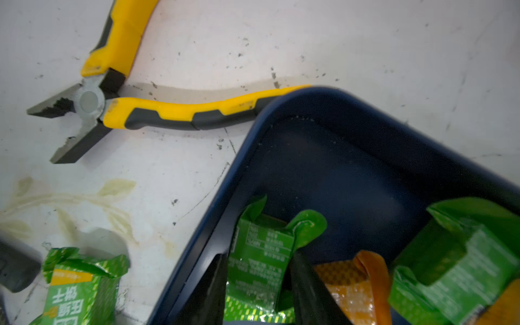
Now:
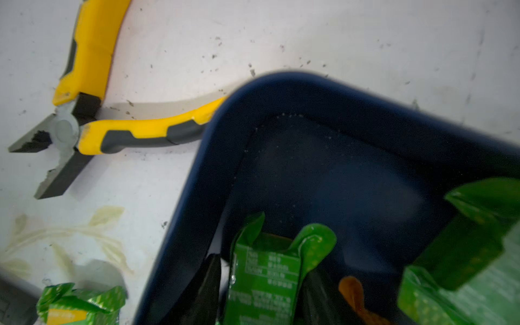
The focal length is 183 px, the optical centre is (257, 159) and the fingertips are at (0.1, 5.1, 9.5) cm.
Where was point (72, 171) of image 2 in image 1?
[91, 141]
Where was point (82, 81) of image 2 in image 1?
[113, 57]
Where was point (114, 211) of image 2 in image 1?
[125, 184]
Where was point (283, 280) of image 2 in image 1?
[277, 253]
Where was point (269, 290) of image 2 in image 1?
[264, 261]
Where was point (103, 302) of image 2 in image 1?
[109, 267]
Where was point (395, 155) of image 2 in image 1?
[386, 164]
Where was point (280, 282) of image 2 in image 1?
[275, 255]
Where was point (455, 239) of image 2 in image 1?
[430, 242]
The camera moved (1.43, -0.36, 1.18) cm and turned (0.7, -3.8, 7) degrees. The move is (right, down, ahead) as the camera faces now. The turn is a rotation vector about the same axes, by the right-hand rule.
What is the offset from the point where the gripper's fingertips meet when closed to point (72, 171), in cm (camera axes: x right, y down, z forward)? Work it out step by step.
Same point in image 1: (91, 141)
Lens distortion: small
With the camera's turn undone = (91, 141) rotated by (-0.7, 3.8, -7) degrees = (111, 163)
Shift in x = 111 - 72 = 39 px
Pixels from centre = 111 - 257 = -146 px
Depth = (focal length * move right - pixels from centre * move ahead) / shift = (183 * 1.43 - (-146) * 1.18) / 39 = (261.69 - (-172.28)) / 39 = 433.97 / 39 = 11.1 cm
Right of the camera = (x - centre x) * depth / focal length = (72 - 257) * 11.1 / 183 = -11.2 cm
Down from the camera = (y - centre y) * depth / focal length = (171 - 159) * 11.1 / 183 = 0.7 cm
From the fingertips = (right, down, depth) - fingertips = (-11.2, 0.7, 11.1) - (0.1, 5.1, 9.5) = (-11.3, -4.4, 1.6) cm
Between the fingers? no
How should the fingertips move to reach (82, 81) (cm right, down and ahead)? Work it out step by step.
Same point in image 1: (113, 57)
Lens distortion: small
With the camera's turn undone = (113, 57) rotated by (-0.7, 3.8, -7) degrees = (122, 81)
Shift in x = 122 - 82 = 40 px
Pixels from centre = 122 - 257 = -135 px
Depth = (focal length * move right - pixels from centre * move ahead) / shift = (183 * 1.43 - (-135) * 1.18) / 40 = (261.69 - (-159.3)) / 40 = 420.99 / 40 = 10.5 cm
Right of the camera ~ -10.1 cm
Down from the camera ~ -4.2 cm
From the fingertips = (right, down, depth) - fingertips = (-10.1, -4.2, 10.5) - (0.1, 5.1, 9.5) = (-10.2, -9.3, 1.0) cm
Between the fingers? no
